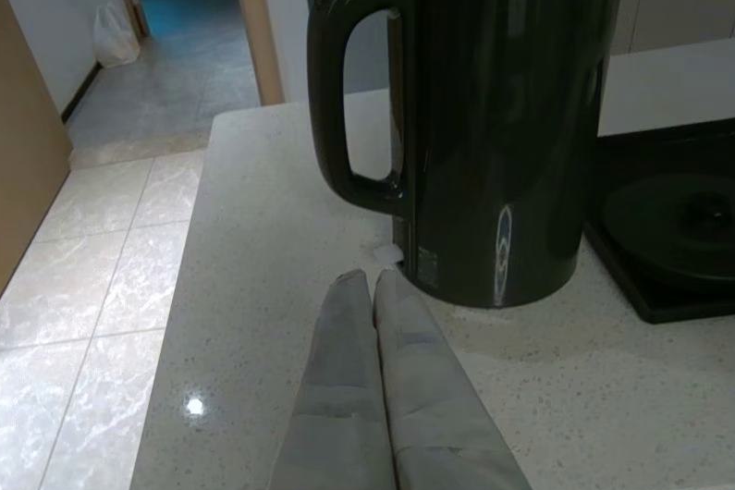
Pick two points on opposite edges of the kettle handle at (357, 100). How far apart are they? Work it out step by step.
Physical size ≈ 7.0 cm
Edge pixels: (309, 100), (413, 100)
Size in the image = 413 - 309 = 104 px
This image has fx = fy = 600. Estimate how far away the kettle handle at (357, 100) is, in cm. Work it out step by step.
Distance = focal length × physical size / size in the image = 600 × 7.0 / 104 = 40.4 cm
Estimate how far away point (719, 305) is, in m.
0.408
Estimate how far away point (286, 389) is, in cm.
42.8
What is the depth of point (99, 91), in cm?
373.9
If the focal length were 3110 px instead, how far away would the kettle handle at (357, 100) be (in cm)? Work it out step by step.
Distance = focal length × physical size / size in the image = 3110 × 7.0 / 104 = 209.3 cm
